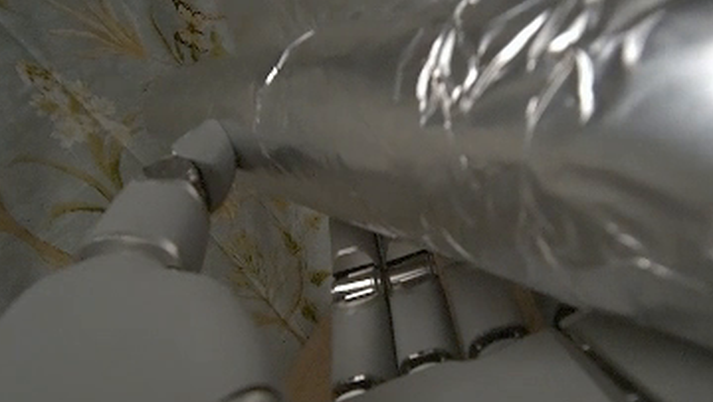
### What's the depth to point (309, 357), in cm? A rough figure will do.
46 cm, roughly.

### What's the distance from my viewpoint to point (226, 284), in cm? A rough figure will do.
Roughly 46 cm from the viewpoint.

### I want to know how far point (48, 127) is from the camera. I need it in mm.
Maybe 419 mm.

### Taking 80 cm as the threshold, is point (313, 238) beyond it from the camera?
nope

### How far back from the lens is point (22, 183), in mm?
That's 379 mm.

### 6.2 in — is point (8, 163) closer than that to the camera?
nope

